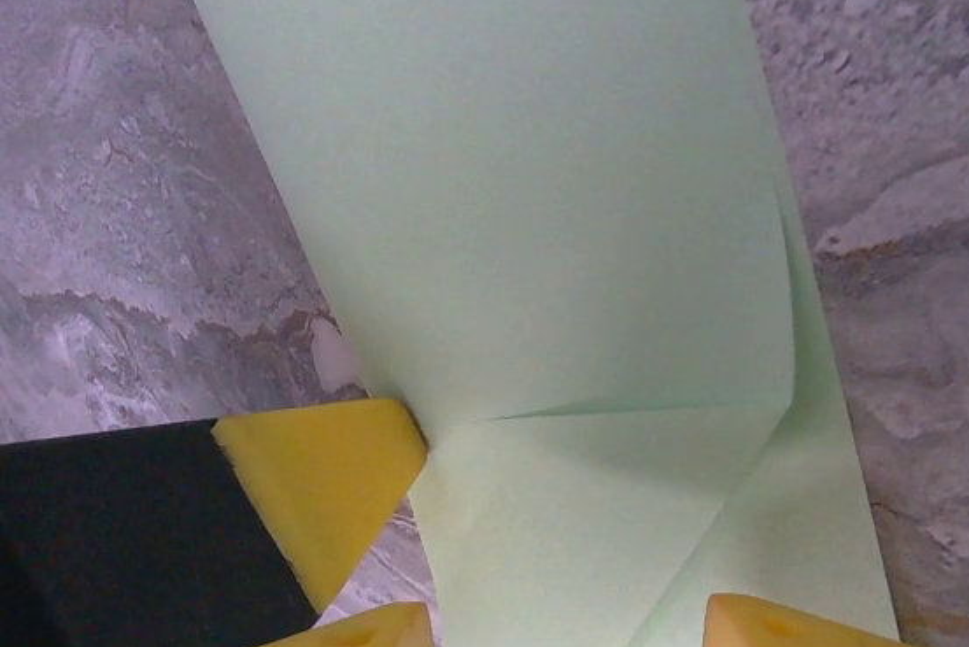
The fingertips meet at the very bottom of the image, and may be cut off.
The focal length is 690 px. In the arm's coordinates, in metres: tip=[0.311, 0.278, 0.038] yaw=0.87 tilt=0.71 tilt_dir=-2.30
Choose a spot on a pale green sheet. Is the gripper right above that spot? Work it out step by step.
Pale green sheet: pixel (523, 153)
Spot straight below the gripper: (659, 551)
Offset right in the image ≈ -0.024 m
Offset up in the image ≈ 0.060 m
Image right, in the arm's axes = (cos(yaw), sin(yaw)) = (cos(0.87), sin(0.87)) = (0.645, 0.764)
Image up, in the arm's axes = (-sin(yaw), cos(yaw)) = (-0.764, 0.645)
Move = offset right × image right + offset up × image up = -0.024 × (0.645, 0.764) + 0.060 × (-0.764, 0.645) = (-0.061, 0.020) m
Goal = tip + move = (0.311, 0.278) + (-0.061, 0.020) = (0.250, 0.298) m
Length of the move = √((-0.061)² + 0.020²) = 0.064 m
Lined up (within 0.02 m)? 0.064 ≥ 0.02, so no
